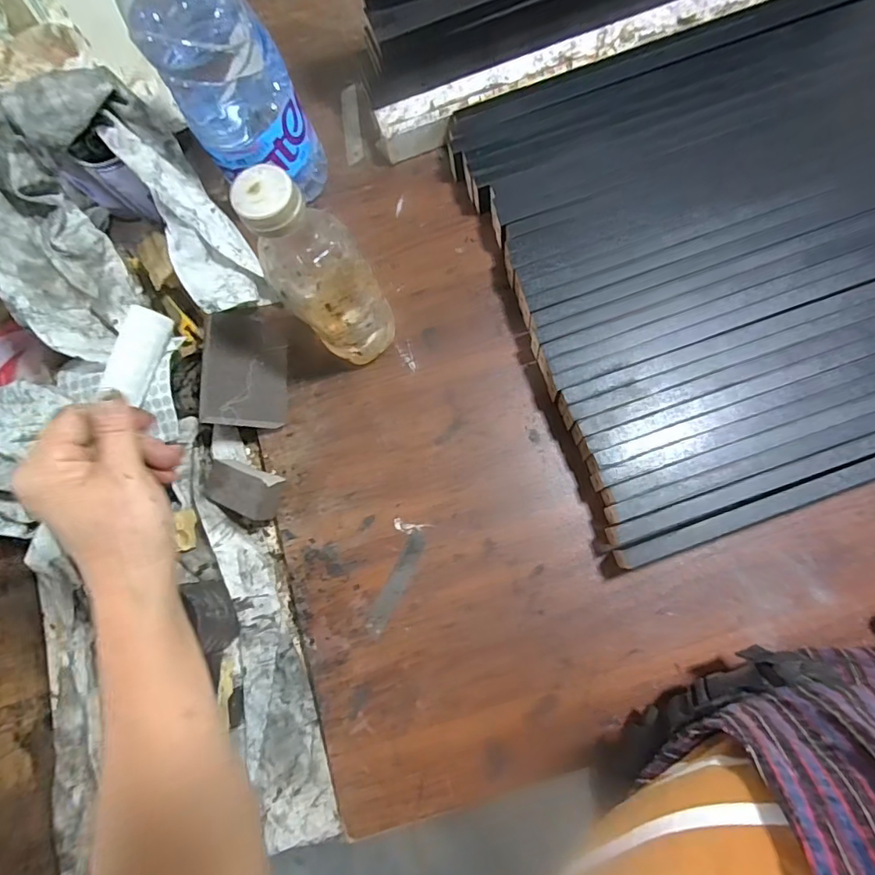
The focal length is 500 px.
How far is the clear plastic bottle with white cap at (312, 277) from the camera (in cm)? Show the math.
Edge pixels: (248, 168), (375, 360)
Actual size ≈ 18.5 cm
Apparent size = sqrt((375 - 248)^2 + (360 - 168)^2) = 230 px
Depth = focal length * actual size / apparent size = 500 * 18.5 / 230 = 40.2 cm
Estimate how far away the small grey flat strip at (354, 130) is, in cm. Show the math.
Edge pixels: (348, 85), (357, 164)
Actual size ≈ 8.9 cm
Apparent size = sqrt((357 - 348)^2 + (164 - 85)^2) = 80 px
Depth = focal length * actual size / apparent size = 500 * 8.9 / 80 = 55.6 cm
